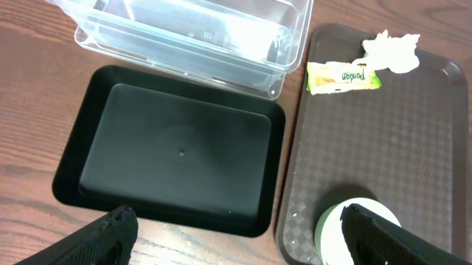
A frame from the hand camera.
Question: How far does the hand need to go straight ahead to be even with the brown serving tray @ x=379, y=146?
Answer: ~10.7in

Question: Please report the left/right offset of the brown serving tray @ x=379, y=146 from the gripper.
Answer: Right: 9.1in

Question: What is the projected distance from the fingertips to the black tray @ x=171, y=154 along the approach direction?
Answer: ~8.8in

Question: left or right of the jaws: the black tray @ x=171, y=154
Answer: Left

